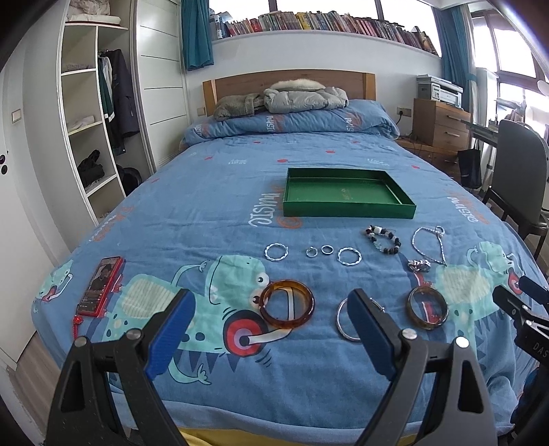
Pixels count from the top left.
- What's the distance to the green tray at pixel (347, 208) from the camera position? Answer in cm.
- 40.9 centimeters
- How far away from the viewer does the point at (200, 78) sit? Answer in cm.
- 155.0 centimeters
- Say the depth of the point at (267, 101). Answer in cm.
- 124.3 centimeters
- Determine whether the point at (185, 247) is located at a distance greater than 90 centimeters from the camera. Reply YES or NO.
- NO
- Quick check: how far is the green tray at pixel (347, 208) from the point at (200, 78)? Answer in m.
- 2.004 meters
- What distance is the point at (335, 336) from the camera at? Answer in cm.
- 23.1 centimeters
